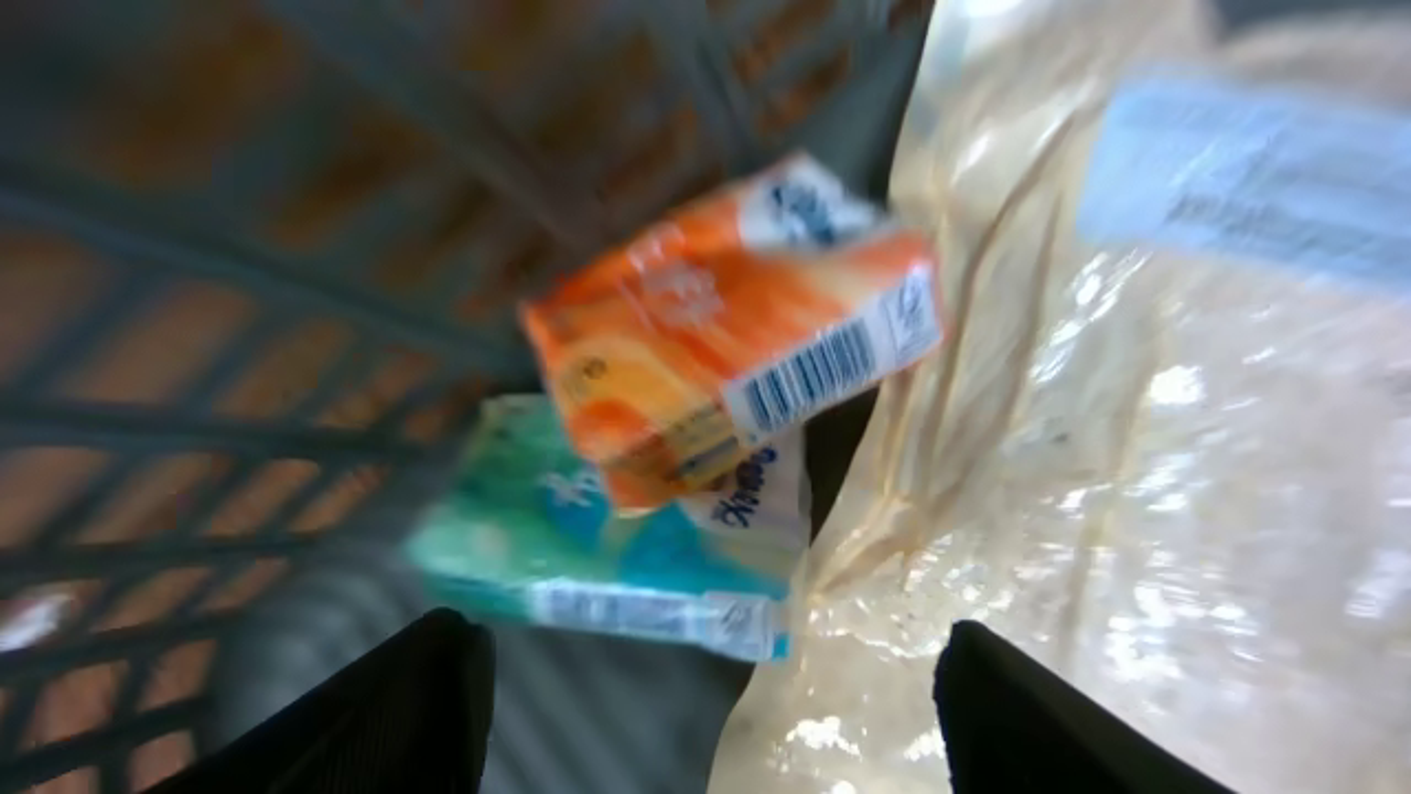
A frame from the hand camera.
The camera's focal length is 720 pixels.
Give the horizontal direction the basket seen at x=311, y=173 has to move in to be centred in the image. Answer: right
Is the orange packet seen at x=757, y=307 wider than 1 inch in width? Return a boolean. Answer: true
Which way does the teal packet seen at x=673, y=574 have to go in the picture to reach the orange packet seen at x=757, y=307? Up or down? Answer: up
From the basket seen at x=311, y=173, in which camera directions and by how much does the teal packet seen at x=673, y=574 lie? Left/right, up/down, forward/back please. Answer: 1.8 inches right, 2.4 inches down and 1.4 inches forward
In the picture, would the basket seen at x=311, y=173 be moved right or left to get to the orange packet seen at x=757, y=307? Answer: right
